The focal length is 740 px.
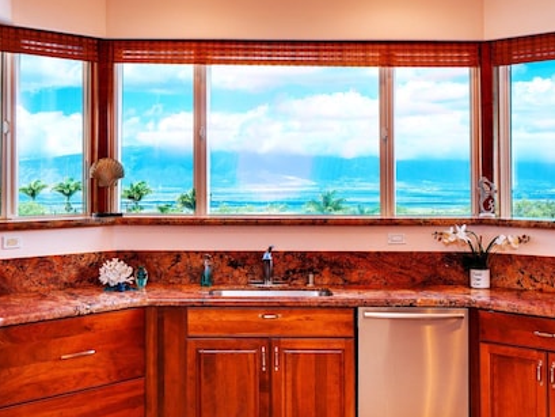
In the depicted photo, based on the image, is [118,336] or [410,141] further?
[410,141]

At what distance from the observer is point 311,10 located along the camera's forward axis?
4.44m

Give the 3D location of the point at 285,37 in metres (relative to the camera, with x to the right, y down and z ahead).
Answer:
(0.05, -1.03, 4.46)

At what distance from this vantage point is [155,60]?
14.8ft

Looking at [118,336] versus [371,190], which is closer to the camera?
[118,336]

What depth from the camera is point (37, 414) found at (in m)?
3.55

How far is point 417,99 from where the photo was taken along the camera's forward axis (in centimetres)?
454

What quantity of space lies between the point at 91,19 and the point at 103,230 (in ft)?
4.09

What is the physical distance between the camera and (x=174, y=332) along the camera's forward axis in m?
3.95

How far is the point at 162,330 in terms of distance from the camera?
3.95 m

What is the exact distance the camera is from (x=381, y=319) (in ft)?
12.8

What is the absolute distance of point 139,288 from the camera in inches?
167

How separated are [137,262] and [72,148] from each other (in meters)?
0.78

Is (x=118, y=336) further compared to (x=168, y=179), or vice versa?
(x=168, y=179)

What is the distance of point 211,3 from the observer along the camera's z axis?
446 cm

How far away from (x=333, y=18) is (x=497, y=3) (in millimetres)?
972

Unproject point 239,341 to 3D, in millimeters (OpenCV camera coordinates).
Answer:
(-203, 712, 3929)

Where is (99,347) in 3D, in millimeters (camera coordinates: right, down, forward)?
(-907, 708, 3774)

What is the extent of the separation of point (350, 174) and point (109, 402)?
6.40ft

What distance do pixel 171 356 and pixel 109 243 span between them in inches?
36.5

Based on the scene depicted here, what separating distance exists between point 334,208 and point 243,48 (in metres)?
1.12
